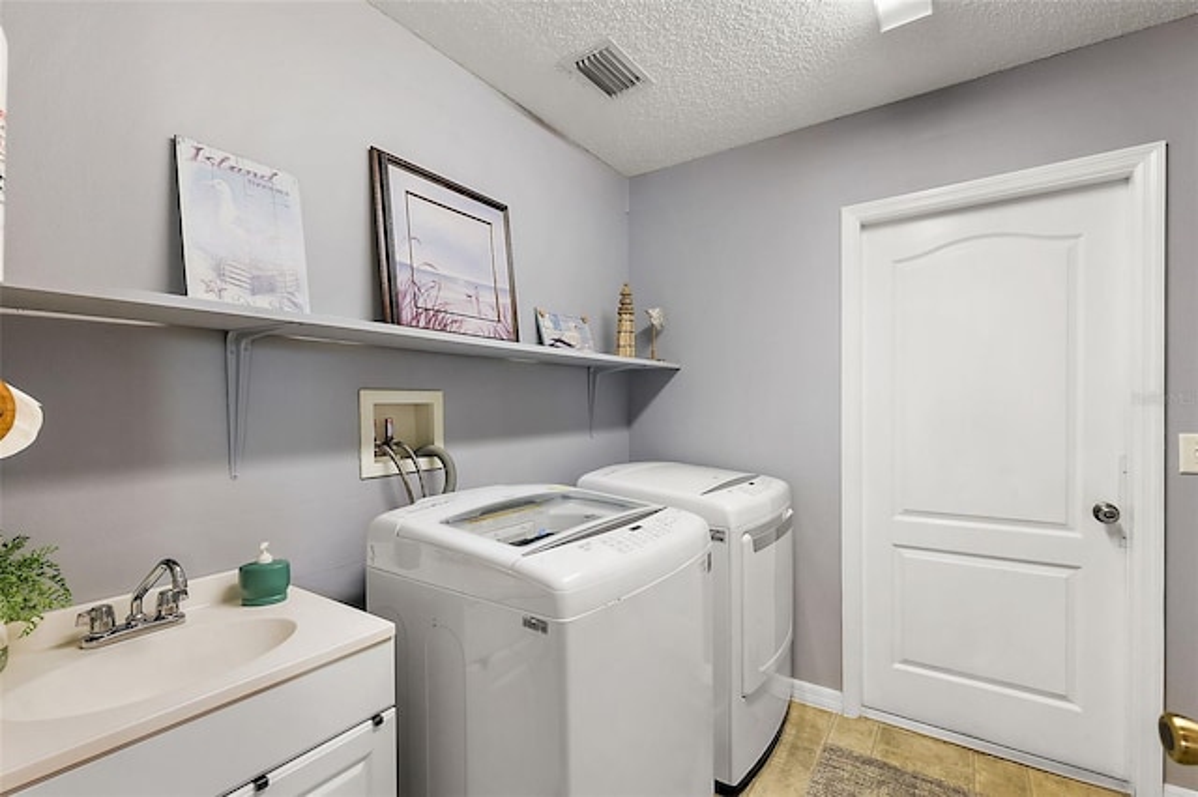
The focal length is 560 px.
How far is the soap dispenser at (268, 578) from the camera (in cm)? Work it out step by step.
Edge pixels: (264, 541), (264, 606)
Physical size ≈ 14.7 cm
Size in pixels = 606 - 541 = 65 px
Depth = focal length · physical size / size in pixels = 560 · 14.7 / 65 = 126.6 cm
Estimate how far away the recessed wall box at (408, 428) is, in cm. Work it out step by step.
Edge pixels: (390, 388), (390, 476)
Physical size ≈ 27.7 cm
Size in pixels = 476 - 388 = 88 px
Depth = focal length · physical size / size in pixels = 560 · 27.7 / 88 = 176.3 cm
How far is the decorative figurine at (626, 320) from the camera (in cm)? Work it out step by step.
Edge pixels: (626, 283), (625, 357)
Physical size ≈ 34.1 cm
Size in pixels = √((626 - 625)² + (357 - 283)²) = 74 px
Depth = focal length · physical size / size in pixels = 560 · 34.1 / 74 = 258.1 cm
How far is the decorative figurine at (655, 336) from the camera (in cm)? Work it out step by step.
Edge pixels: (654, 307), (659, 359)
Physical size ≈ 24.9 cm
Size in pixels = √((659 - 654)² + (359 - 307)²) = 52 px
Depth = focal length · physical size / size in pixels = 560 · 24.9 / 52 = 268.2 cm
